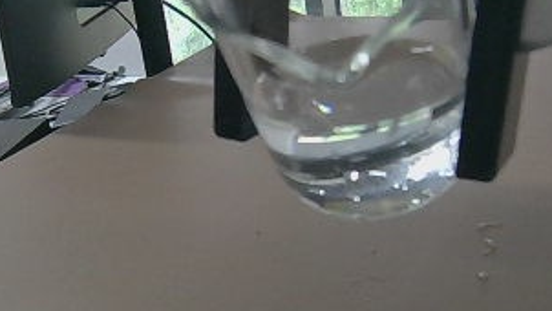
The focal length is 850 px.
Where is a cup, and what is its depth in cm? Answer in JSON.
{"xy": [344, 53], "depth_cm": 15.1}
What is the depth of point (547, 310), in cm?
50.6
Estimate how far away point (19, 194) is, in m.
0.794
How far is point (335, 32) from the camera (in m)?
0.151
